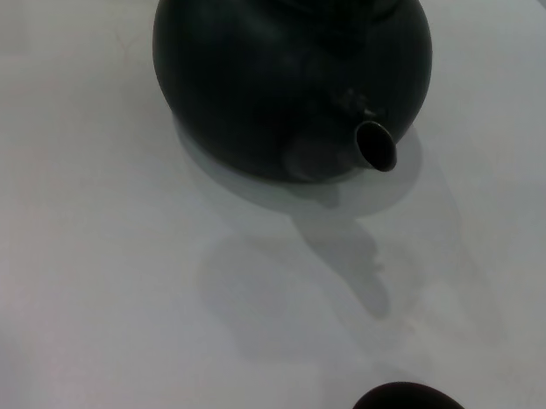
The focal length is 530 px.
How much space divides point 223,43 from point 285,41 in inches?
0.97

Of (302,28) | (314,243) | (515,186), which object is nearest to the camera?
(302,28)

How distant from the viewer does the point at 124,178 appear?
0.238 metres

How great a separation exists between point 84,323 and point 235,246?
6.7 centimetres

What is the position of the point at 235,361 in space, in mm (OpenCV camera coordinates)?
(-14, 59, 200)

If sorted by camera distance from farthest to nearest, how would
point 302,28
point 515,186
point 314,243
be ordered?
point 515,186, point 314,243, point 302,28

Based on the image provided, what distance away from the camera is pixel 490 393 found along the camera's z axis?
215 millimetres

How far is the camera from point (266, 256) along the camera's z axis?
0.755 ft

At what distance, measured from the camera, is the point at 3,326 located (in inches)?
7.44

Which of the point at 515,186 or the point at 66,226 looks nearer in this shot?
the point at 66,226

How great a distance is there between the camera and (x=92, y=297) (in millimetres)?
202

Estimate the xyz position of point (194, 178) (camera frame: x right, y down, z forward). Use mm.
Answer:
(-37, -12, 247)

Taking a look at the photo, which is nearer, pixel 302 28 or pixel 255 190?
pixel 302 28

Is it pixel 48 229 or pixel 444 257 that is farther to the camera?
pixel 444 257

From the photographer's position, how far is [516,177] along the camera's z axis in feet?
0.968

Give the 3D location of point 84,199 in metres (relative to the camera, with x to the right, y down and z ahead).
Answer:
(-0.080, -0.002, 0.227)

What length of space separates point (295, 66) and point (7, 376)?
0.146 m

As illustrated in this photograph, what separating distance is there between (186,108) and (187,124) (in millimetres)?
12

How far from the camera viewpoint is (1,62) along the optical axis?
26.3 centimetres

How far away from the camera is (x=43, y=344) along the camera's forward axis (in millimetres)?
188

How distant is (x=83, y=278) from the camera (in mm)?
206

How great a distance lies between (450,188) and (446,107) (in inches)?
2.57

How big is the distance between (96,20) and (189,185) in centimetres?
12.3
